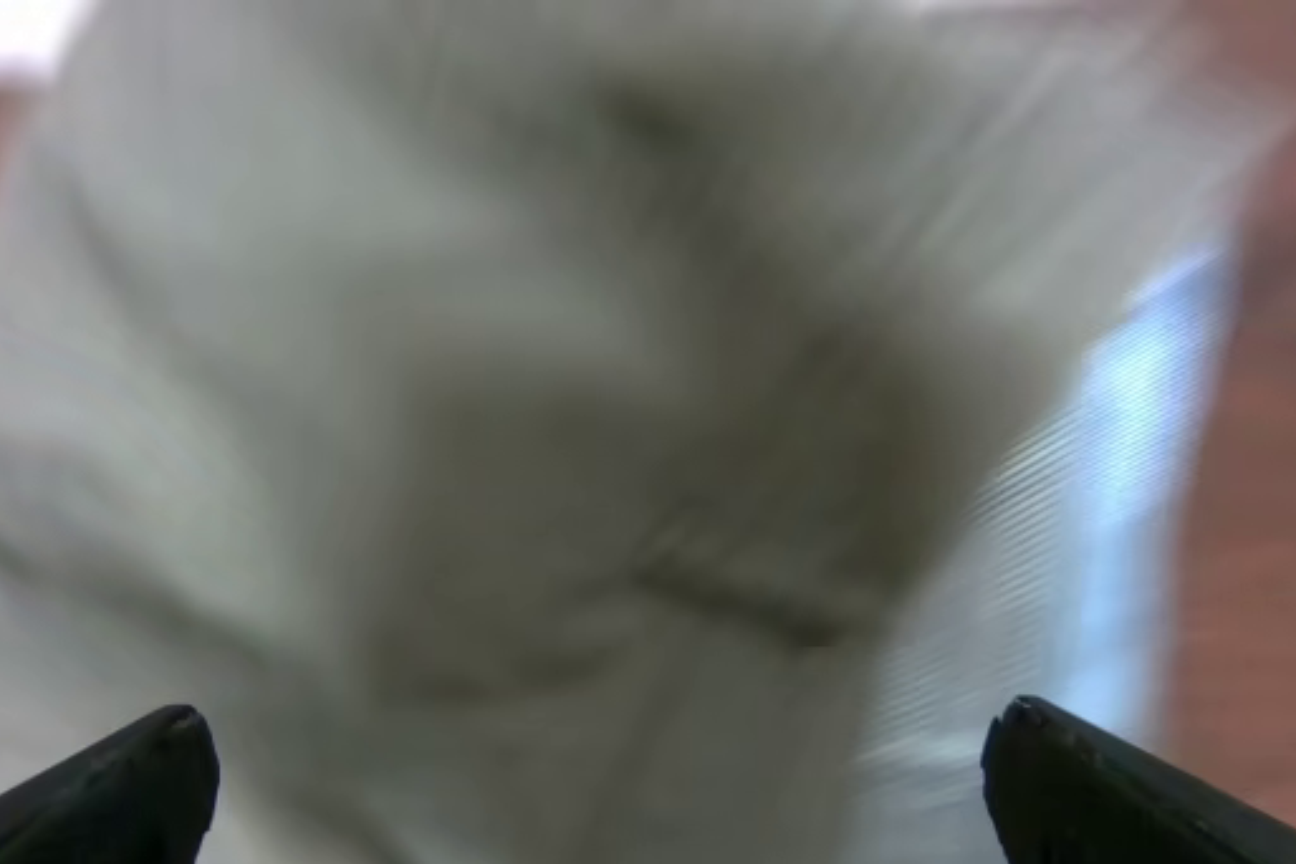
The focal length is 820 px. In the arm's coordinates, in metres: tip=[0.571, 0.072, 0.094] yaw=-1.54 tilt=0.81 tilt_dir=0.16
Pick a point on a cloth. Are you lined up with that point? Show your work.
Cloth: pixel (504, 339)
Spot straight below the gripper: (654, 749)
Offset right in the picture ≈ -0.031 m
Offset up in the picture ≈ 0.090 m
Picture right, in the arm's axes = (cos(yaw), sin(yaw)) = (cos(-1.54), sin(-1.54)) = (0.031, -1.000)
Picture up, in the arm's axes = (-sin(yaw), cos(yaw)) = (1.000, 0.031)
Move = offset right × picture right + offset up × picture up = -0.031 × (0.031, -1.000) + 0.090 × (1.000, 0.031) = (0.089, 0.034) m
New position = tip + move = (0.571, 0.072) + (0.089, 0.034) = (0.660, 0.106) m
Length of the move = √(0.089² + 0.034²) = 0.095 m
Lined up (within 0.02 m)? 0.095 ≥ 0.02, so no
